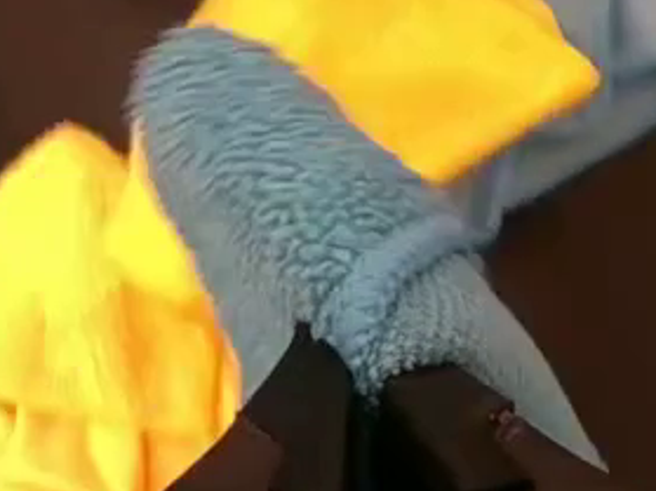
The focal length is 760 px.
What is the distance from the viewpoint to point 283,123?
123mm

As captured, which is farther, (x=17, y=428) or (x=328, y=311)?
(x=17, y=428)

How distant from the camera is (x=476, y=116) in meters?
0.26

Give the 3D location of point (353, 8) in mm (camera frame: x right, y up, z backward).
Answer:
(8, 81, -259)

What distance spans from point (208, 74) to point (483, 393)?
82 mm

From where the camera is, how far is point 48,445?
31.7 centimetres

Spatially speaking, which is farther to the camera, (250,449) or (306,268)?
(306,268)

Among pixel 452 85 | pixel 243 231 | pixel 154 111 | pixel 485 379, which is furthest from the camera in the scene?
pixel 452 85

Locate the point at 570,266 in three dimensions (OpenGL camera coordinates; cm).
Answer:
(9.7, -0.8, -31.5)

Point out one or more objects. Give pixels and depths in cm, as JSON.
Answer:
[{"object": "teal microfiber towel", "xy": [306, 212], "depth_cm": 10.9}]

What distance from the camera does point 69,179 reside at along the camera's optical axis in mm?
337

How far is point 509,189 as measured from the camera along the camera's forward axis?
318 mm

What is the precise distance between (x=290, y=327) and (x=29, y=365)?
267mm

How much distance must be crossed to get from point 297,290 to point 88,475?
9.60 inches

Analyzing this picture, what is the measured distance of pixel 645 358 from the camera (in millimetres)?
301

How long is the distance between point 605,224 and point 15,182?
0.26m

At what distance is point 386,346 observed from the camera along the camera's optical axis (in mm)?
90

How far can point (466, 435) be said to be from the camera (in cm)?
7.1
